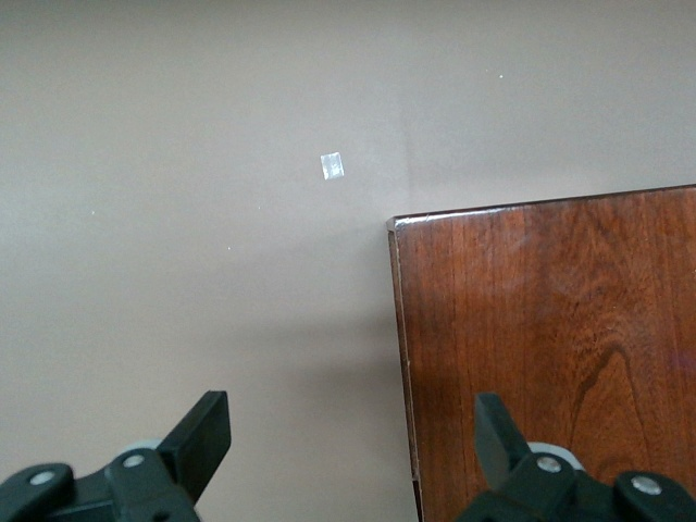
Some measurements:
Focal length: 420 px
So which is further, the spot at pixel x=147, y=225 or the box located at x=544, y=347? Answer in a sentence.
Ranking the spot at pixel x=147, y=225 and the box located at x=544, y=347 by depth, the farther comes out as the spot at pixel x=147, y=225.
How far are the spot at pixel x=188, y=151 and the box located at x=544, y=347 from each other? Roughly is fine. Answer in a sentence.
A straight line from the spot at pixel x=188, y=151 to the box located at x=544, y=347 would be 18 inches long.
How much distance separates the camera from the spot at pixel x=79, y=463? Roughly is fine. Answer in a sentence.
The image puts the spot at pixel x=79, y=463 at a depth of 22 inches.
